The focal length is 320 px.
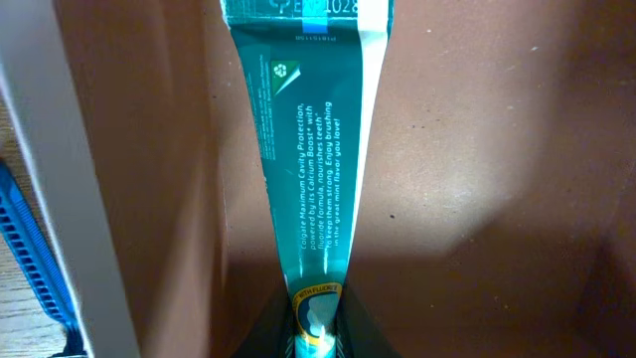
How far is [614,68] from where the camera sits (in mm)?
131

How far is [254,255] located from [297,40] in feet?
0.405

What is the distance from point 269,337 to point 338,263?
0.067 feet

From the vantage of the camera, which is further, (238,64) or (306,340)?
(238,64)

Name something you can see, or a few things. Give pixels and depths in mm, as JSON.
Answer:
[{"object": "teal toothpaste tube", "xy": [313, 149], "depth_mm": 63}]

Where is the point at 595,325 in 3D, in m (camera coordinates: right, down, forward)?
(0.142, 0.075, 0.164)

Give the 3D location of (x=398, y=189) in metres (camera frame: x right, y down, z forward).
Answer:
(0.037, 0.005, 0.150)

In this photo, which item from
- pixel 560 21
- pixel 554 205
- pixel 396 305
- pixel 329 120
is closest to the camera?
pixel 329 120

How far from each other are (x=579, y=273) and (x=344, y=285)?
0.156 m

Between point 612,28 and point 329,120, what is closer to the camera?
point 329,120

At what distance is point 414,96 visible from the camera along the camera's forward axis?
0.445 ft

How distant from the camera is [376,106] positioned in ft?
0.450

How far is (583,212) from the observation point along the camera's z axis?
0.154m

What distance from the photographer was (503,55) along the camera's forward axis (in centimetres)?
12.9

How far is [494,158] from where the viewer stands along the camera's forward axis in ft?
0.475

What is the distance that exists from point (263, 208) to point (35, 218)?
0.110 m

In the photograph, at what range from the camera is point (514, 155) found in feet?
0.474

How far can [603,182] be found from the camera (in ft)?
0.488
